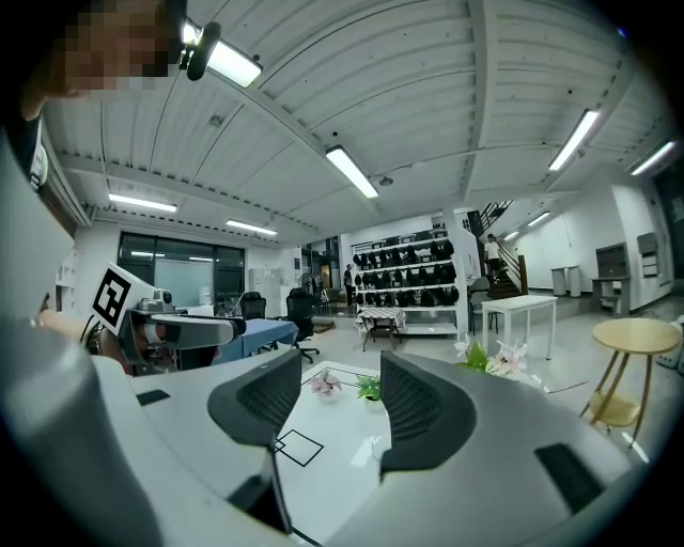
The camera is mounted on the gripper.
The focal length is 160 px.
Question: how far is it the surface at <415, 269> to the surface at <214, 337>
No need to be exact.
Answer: Approx. 3.2 m.

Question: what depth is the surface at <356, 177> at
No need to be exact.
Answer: Approx. 1.9 m.

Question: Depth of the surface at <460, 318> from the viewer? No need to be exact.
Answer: Approx. 2.6 m.

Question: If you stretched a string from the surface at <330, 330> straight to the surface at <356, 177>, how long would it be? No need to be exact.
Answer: Approx. 3.5 m.

